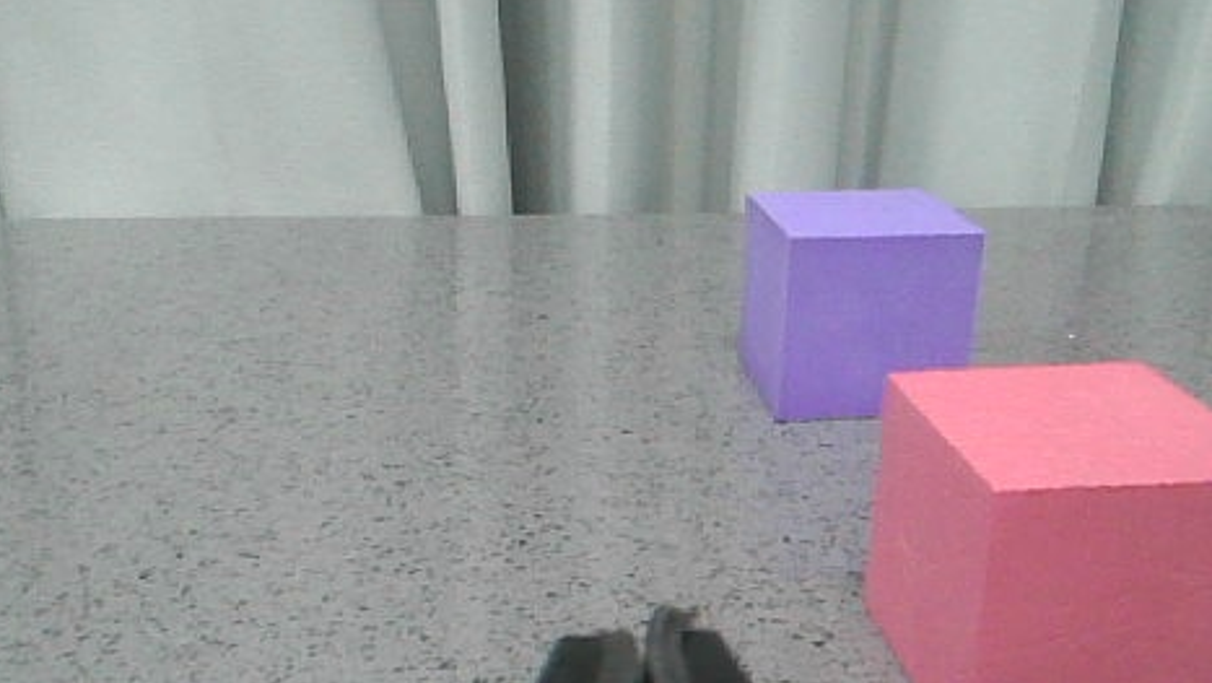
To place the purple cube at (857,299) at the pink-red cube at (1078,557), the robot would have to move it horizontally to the right in the image.
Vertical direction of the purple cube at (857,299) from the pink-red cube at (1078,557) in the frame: up
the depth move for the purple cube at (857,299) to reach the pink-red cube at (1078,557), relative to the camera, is closer
